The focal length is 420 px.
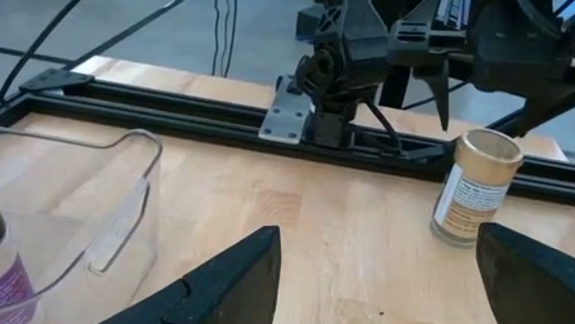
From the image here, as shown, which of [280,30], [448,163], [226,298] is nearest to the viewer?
[226,298]

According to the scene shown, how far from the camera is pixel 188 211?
425mm

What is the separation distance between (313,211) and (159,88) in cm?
31.6

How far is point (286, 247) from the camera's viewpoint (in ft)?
1.295

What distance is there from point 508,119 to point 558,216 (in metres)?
0.137

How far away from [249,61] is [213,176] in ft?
7.802

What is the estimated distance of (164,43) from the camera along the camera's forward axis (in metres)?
2.863

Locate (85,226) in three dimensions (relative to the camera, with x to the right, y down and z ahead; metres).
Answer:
(-0.181, 0.058, 0.400)

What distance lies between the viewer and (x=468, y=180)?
37.6 centimetres

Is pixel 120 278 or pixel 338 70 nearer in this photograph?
pixel 120 278

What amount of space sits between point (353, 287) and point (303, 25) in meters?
3.099

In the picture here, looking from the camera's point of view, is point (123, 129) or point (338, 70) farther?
point (123, 129)

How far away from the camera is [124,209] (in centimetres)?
27.8

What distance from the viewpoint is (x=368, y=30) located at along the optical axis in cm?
42.7

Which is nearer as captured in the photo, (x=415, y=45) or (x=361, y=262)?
(x=415, y=45)

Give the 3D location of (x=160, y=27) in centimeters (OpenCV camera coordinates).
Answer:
(-88.3, -94.6, 306.8)

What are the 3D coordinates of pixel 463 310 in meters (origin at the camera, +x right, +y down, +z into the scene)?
(0.154, 0.130, 0.348)

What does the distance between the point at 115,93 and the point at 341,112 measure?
0.300 meters

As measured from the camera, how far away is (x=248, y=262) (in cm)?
8.3

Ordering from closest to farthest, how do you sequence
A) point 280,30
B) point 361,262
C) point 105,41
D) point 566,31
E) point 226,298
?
point 226,298
point 566,31
point 361,262
point 105,41
point 280,30

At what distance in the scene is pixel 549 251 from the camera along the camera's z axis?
8.0 centimetres

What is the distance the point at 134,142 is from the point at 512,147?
412mm

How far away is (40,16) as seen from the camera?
3.046 meters
